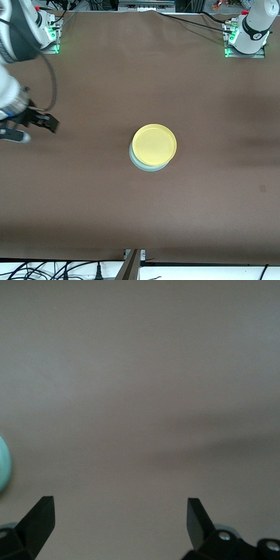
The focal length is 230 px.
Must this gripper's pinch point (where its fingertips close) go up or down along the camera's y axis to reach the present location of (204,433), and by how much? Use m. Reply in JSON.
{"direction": "up", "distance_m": 0.033}

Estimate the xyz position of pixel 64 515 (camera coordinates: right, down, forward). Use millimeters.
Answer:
(-163, 208, 484)

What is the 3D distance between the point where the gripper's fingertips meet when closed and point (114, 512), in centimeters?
34.6

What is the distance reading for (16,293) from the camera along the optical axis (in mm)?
427

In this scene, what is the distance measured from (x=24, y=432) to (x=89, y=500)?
0.640 ft

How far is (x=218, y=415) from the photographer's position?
0.443 meters

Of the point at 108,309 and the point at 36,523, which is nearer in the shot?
the point at 36,523

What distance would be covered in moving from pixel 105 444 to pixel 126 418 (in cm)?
7.0

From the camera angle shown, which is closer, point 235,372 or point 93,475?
point 235,372

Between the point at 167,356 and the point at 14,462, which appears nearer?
the point at 167,356

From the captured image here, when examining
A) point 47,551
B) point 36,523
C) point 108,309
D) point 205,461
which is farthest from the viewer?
point 47,551

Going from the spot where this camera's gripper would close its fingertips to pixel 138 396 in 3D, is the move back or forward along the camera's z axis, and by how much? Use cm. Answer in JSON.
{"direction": "forward", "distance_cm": 28.2}

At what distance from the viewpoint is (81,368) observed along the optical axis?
1.454ft

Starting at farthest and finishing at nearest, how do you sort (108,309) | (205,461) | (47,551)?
(47,551) > (205,461) > (108,309)

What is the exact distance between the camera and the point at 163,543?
0.482 m

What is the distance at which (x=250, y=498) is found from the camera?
18.14 inches

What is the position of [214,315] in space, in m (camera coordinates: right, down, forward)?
(0.140, -0.195, 0.421)

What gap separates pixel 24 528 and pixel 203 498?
1.359 feet

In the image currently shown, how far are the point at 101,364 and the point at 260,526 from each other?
0.466 meters

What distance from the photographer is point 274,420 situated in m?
0.441

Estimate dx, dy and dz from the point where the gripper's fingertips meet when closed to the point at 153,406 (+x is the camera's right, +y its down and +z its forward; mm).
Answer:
(39, -86, 283)

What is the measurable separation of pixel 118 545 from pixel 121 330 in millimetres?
449

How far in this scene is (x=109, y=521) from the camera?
48.1cm

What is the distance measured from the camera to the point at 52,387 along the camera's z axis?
1.477 feet

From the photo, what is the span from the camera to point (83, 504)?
0.479 metres

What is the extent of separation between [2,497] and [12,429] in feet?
0.506

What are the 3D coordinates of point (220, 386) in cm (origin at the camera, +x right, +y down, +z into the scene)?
(15.5, -6.6, 43.6)
